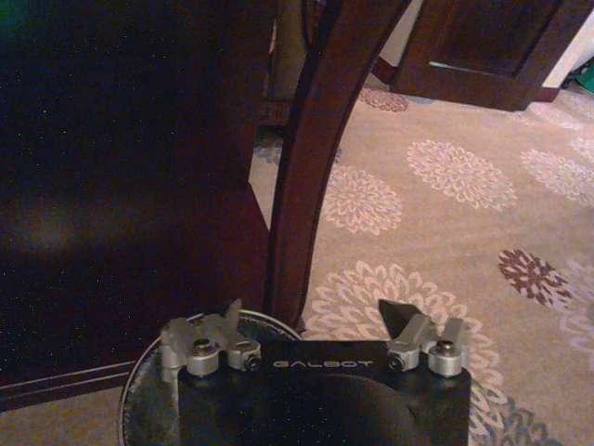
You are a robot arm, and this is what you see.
What is the Euclidean distance between point (116, 336) and point (477, 166)? In inches, please.
54.1 in

Identify the one closer to the camera: point (550, 281) or point (442, 117).
point (550, 281)

In this picture, how far from the camera is point (116, 336)? In inches, please.
25.9 in

For the log: distance between point (442, 117) and point (538, 53)? In inches, please.
28.7 in

In this picture, how far from the camera is point (18, 372)? In inches, please.
23.1 in

